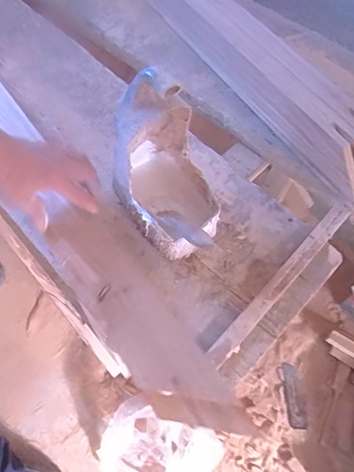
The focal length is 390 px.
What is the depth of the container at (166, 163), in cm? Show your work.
Edges: (134, 77), (188, 257)
Real span ≈ 23.1 cm
Span in pixels = √((188 − 134)² + (257 − 77)²) = 188 px
Distance = focal length × real span / span in pixels = 390 × 23.1 / 188 = 47.9 cm
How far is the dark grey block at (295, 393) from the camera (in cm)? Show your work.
Edges: (287, 363), (300, 430)
Real span ≈ 18.6 cm
Span in pixels = √((300 − 287)² + (430 − 363)²) = 68 px
Distance = focal length × real span / span in pixels = 390 × 18.6 / 68 = 106.7 cm
